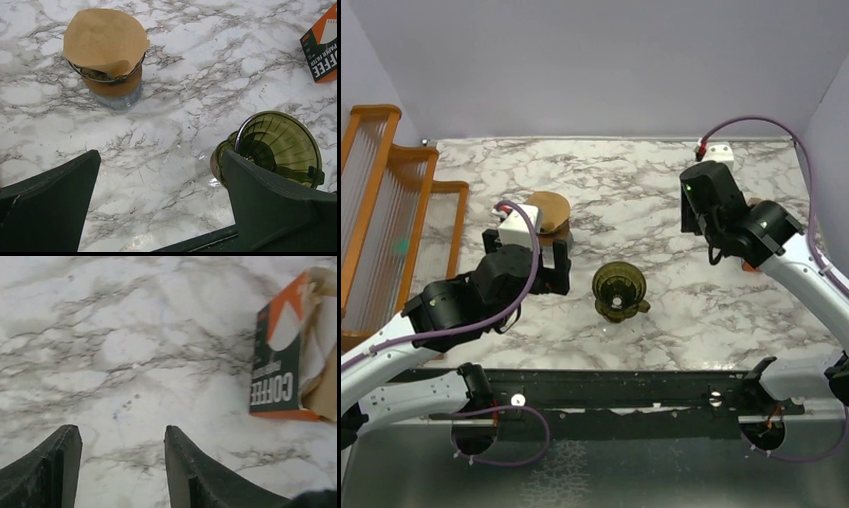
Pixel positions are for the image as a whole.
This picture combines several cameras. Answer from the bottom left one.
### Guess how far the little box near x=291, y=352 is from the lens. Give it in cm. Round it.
The little box near x=291, y=352 sits about 34 centimeters away.

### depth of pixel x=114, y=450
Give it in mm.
Somewhere near 408 millimeters.

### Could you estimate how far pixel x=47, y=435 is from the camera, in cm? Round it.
That's 39 centimeters.

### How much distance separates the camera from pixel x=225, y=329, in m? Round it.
That's 0.45 meters.

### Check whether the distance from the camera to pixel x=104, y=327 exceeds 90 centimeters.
No.

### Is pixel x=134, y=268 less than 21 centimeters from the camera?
No.

